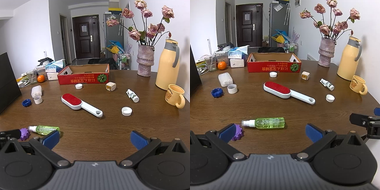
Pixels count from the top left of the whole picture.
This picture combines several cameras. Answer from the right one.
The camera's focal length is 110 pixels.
To grasp the white cup at 232,89, what opening width is needed (millimeters)? A rough figure will do.
The span of the white cup at 232,89 from edge to edge is 44 millimetres.
what depth is the green spray bottle at 266,123 at
Report lengths in millimeters. A rough figure will do.
The estimated depth of the green spray bottle at 266,123 from the camera is 315 millimetres.
